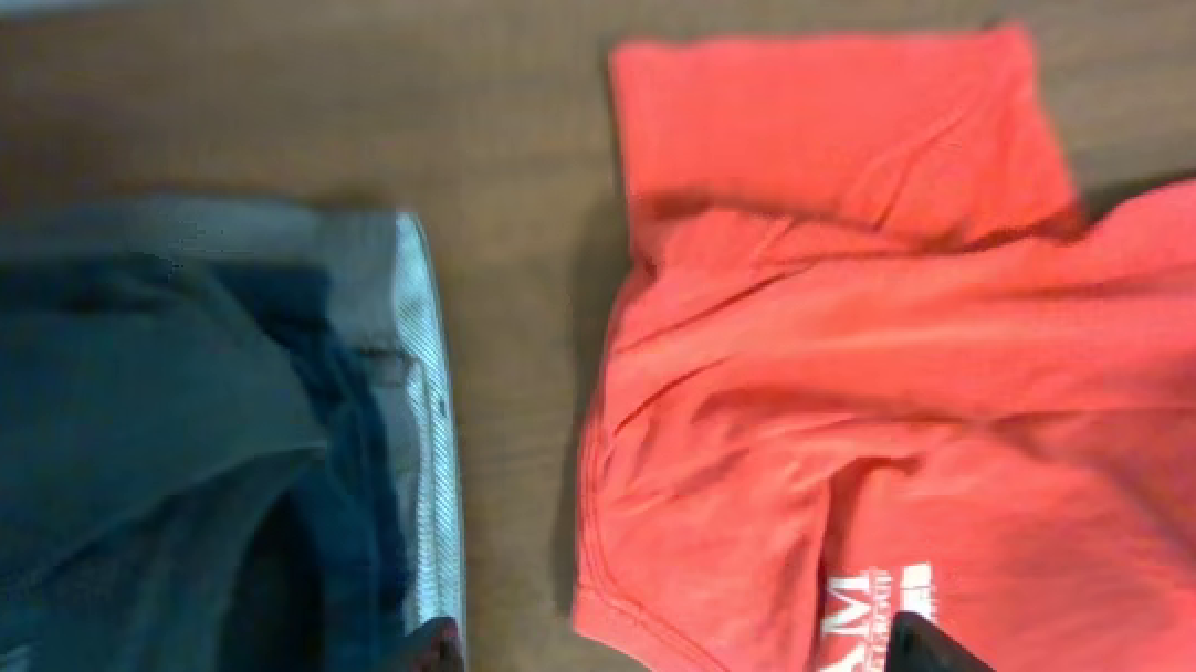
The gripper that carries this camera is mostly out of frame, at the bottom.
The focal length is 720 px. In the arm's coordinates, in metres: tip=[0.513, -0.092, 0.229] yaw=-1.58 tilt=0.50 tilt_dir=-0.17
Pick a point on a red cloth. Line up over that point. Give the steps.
Red cloth: pixel (995, 418)
Where the gripper would land: (634, 493)
Error right in the image ≈ 0.174 m
Error up in the image ≈ 0.036 m
Image right, in the arm's axes = (cos(yaw), sin(yaw)) = (cos(-1.58), sin(-1.58)) = (-0.009, -1.000)
Image up, in the arm's axes = (-sin(yaw), cos(yaw)) = (1.000, -0.009)
Move = error right × image right + error up × image up = 0.174 × (-0.009, -1.000) + 0.036 × (1.000, -0.009) = (0.034, -0.174) m
Target = tip + move = (0.513, -0.092) + (0.034, -0.174) = (0.547, -0.266) m
Distance to move = √(0.034² + (-0.174)²) = 0.177 m
Lined up already (within 0.02 m)? 0.177 ≥ 0.02, so no
